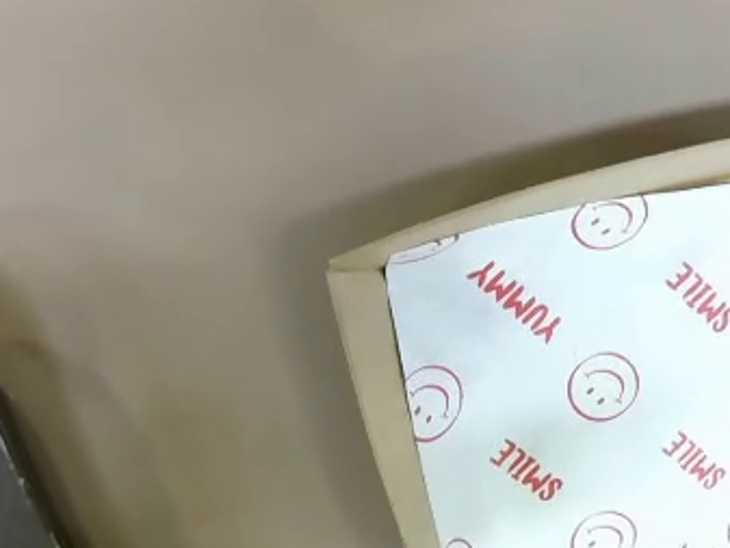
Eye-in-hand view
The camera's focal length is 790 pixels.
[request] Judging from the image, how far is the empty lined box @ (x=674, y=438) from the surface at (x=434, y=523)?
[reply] Approx. 65 mm.
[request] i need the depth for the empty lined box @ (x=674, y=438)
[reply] Approx. 183 mm.
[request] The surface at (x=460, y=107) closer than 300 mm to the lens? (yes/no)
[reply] Yes.
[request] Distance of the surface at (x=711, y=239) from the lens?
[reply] Approx. 171 mm.
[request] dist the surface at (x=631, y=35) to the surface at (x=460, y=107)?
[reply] Approx. 43 mm.
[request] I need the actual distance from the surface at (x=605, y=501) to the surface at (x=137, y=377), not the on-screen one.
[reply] Approx. 122 mm.
